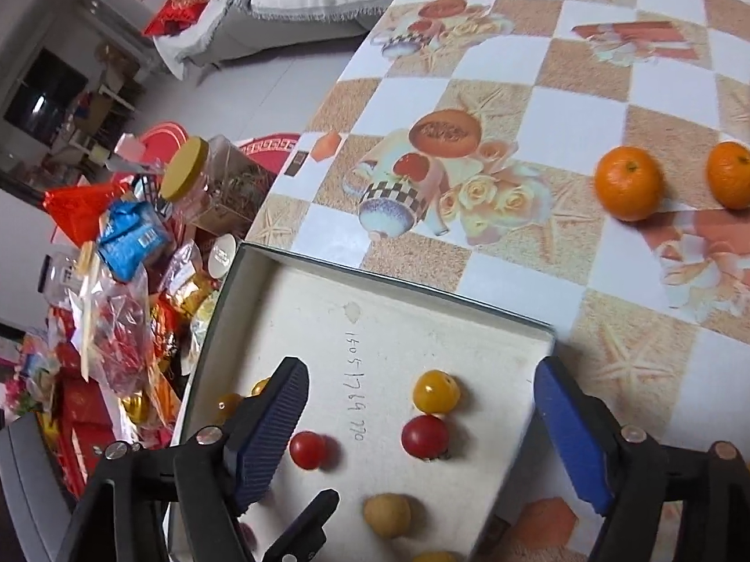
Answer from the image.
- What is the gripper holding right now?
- It doesn't appear to be holding anything.
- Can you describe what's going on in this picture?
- A robot gripper with two open fingers is over a table with a checkered, patterned covering. Below it is a shallow open box with small red and yellow tomatoes and a few round brownish items, and orange fruits sit on the table nearby. A pile of colourful wrapped snacks and jars is on the left, with a room in the background.
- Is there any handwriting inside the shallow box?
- Yes, some handwritten digits.
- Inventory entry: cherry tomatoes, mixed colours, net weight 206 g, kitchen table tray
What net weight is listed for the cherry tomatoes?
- 206 g
- Before I do anything, I need to know how wide the yellow tomato located at [436, 390] is.
- Approximately 1 inch
